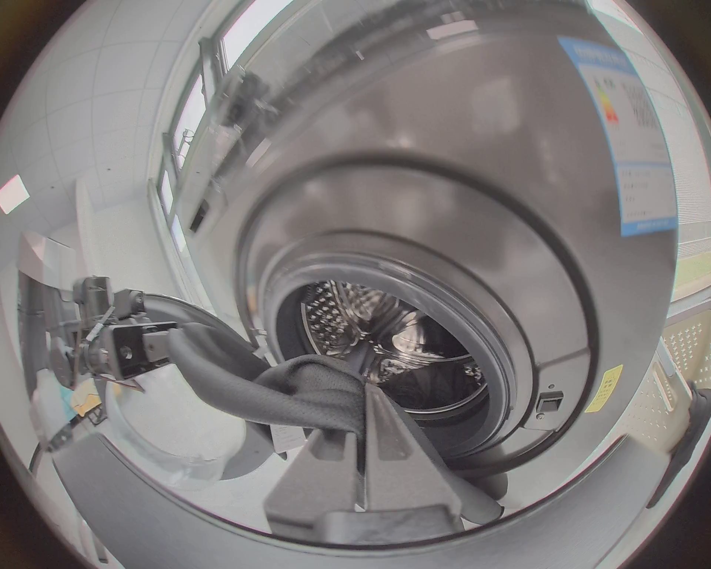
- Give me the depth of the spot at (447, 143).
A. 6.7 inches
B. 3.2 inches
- B
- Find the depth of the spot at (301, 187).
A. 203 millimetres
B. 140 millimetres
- B
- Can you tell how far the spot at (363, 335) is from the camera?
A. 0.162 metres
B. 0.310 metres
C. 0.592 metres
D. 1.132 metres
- C
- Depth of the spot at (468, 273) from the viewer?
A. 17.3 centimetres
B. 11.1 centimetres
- B
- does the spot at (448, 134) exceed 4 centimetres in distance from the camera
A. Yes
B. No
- A
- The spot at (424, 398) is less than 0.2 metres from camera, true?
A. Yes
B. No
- B
